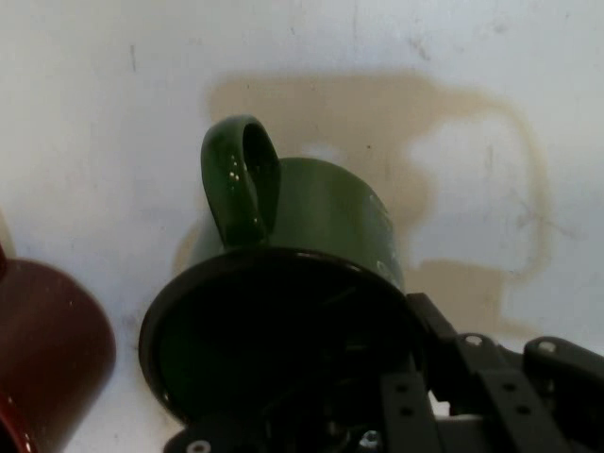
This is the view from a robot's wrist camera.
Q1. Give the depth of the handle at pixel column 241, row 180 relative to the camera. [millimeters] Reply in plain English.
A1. From where the picture was taken, the handle at pixel column 241, row 180 is about 136 mm away.

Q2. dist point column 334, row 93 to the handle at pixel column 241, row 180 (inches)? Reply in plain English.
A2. The distance from point column 334, row 93 to the handle at pixel column 241, row 180 is 4.4 in.

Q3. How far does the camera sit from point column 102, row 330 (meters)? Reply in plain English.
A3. The z-distance from the camera to point column 102, row 330 is 0.270 m.

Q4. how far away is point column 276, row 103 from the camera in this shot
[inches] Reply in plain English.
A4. Along the camera's viewing axis, point column 276, row 103 is 9.4 in out.

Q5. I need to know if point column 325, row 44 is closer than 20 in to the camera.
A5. yes

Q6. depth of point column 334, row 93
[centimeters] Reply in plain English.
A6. Measured from the camera, point column 334, row 93 is 23.6 cm away.

